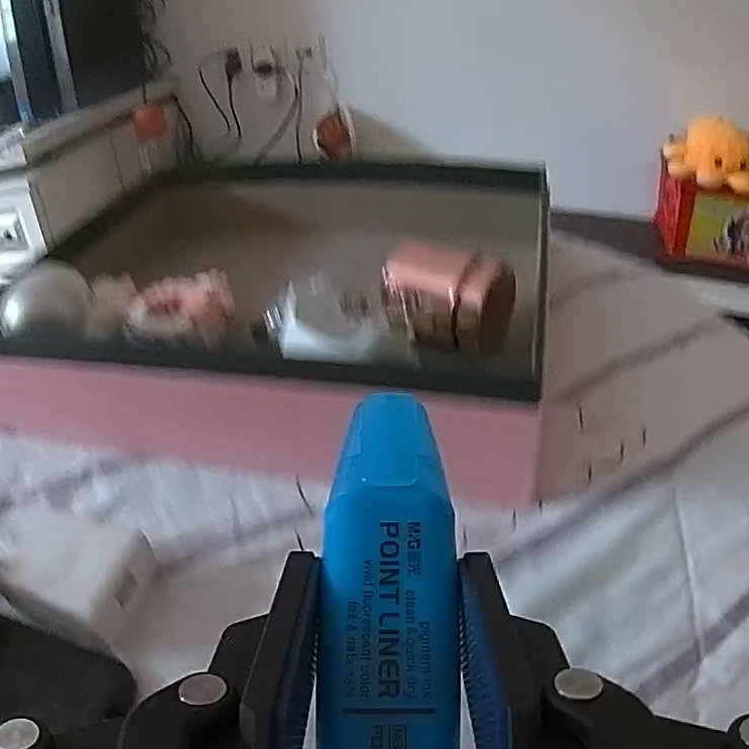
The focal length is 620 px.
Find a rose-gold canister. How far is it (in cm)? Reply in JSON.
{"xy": [455, 296], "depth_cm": 26.8}
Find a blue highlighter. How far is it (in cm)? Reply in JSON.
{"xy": [387, 579], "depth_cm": 10.6}
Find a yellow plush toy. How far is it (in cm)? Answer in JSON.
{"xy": [718, 151], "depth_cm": 93.2}
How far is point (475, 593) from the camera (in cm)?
10.1
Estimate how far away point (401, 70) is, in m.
1.152
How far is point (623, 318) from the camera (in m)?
0.318
